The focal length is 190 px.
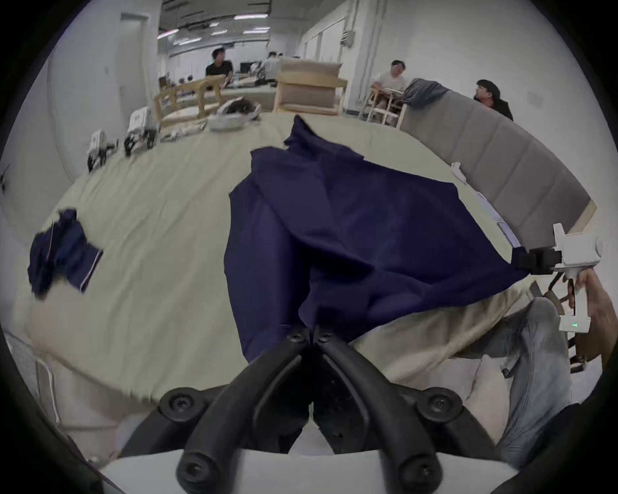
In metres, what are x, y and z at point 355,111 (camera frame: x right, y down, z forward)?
(0.905, -2.689, 3.013)

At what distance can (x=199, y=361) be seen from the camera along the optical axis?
0.163m

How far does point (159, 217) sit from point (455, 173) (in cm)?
103.5

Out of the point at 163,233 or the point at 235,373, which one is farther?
the point at 163,233

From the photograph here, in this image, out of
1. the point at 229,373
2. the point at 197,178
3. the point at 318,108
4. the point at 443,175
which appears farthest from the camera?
the point at 318,108

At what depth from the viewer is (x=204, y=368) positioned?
159mm

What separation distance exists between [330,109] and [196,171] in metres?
1.273

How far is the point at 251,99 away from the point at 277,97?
1.790ft

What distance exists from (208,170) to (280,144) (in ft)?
0.762

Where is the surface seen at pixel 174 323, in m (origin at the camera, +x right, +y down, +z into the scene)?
(-0.167, 0.094, 0.183)

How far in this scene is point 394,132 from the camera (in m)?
0.873

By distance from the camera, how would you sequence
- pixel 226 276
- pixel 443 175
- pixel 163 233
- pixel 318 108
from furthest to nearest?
pixel 318 108
pixel 443 175
pixel 163 233
pixel 226 276

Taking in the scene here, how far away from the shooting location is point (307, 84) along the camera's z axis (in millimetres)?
958

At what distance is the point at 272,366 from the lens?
6.9 cm

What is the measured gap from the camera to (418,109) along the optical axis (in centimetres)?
77.4

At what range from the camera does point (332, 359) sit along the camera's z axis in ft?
0.245

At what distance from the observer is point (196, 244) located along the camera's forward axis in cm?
25.9

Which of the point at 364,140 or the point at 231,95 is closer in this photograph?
the point at 364,140

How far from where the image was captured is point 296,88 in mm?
1024

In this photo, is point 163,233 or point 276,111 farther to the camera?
point 276,111

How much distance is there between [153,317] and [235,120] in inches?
27.20

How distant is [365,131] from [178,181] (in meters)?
0.787

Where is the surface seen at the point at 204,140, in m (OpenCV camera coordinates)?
(-0.370, -0.377, 0.527)
